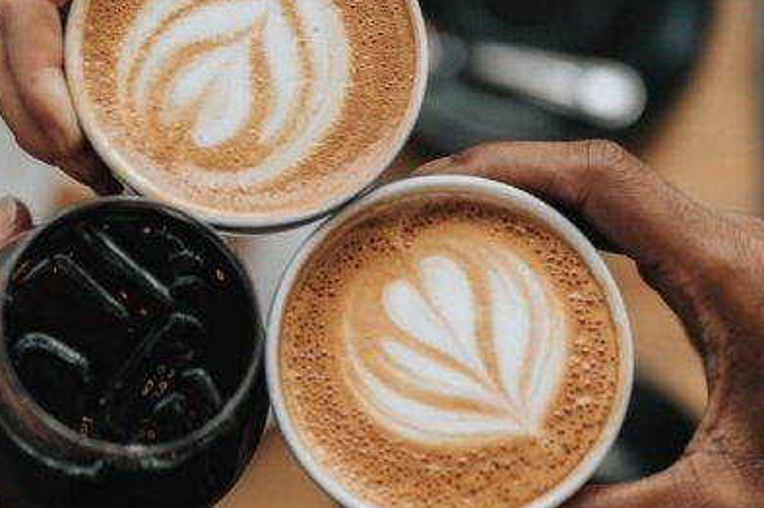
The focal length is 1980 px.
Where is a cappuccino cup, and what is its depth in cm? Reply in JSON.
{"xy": [448, 357], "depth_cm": 58.0}
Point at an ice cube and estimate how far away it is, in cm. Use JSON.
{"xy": [72, 282], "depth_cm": 53.6}
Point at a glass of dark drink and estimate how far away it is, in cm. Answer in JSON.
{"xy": [103, 377], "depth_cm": 53.4}
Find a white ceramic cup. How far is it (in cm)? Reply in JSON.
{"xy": [545, 497], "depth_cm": 56.3}
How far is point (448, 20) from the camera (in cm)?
76.6
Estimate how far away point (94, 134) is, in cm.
58.6
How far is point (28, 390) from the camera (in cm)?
52.4
